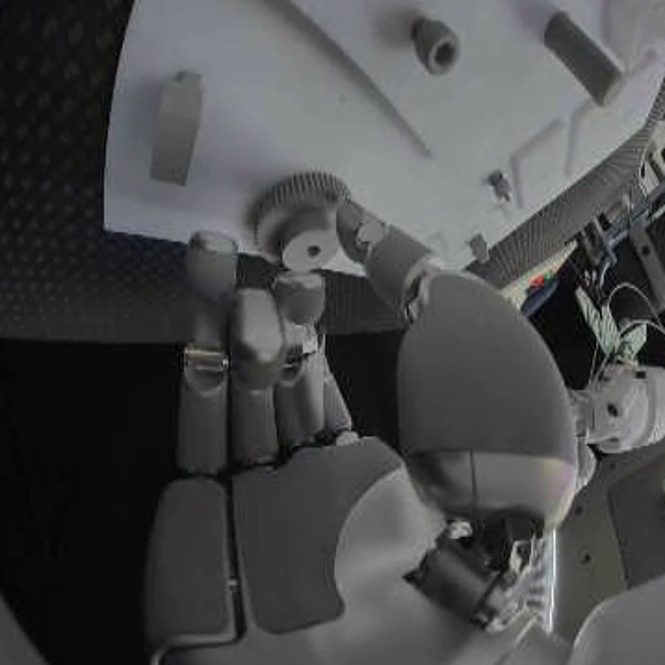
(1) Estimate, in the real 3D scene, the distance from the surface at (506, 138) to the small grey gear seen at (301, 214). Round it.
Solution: 14 cm
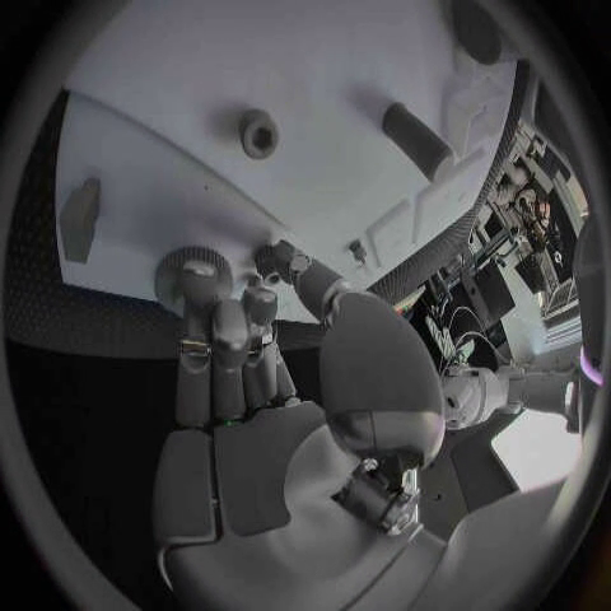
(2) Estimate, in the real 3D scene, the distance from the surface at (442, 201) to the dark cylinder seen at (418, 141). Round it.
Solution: 18 cm
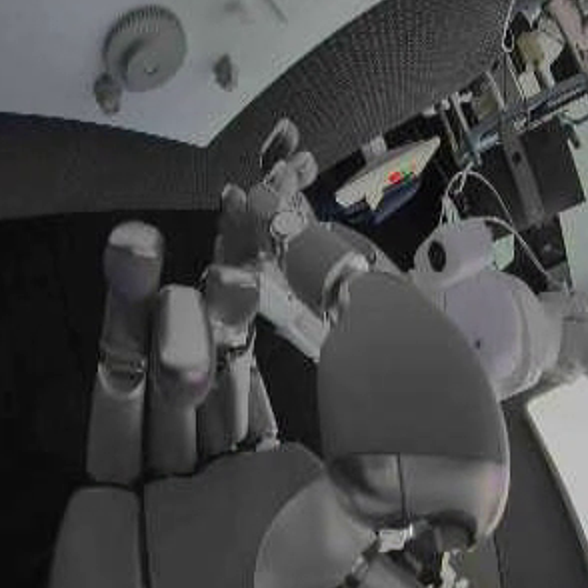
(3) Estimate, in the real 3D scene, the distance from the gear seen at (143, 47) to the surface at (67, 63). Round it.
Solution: 6 cm
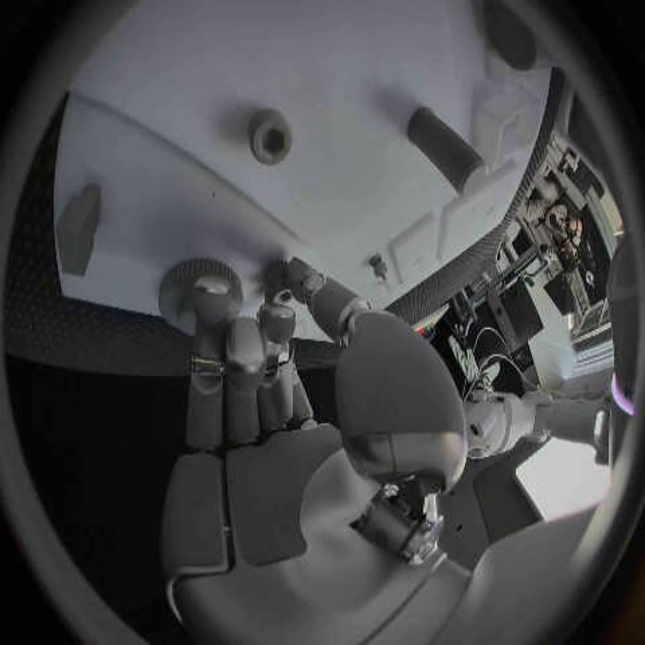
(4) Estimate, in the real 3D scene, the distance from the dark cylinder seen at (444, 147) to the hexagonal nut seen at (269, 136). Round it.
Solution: 7 cm
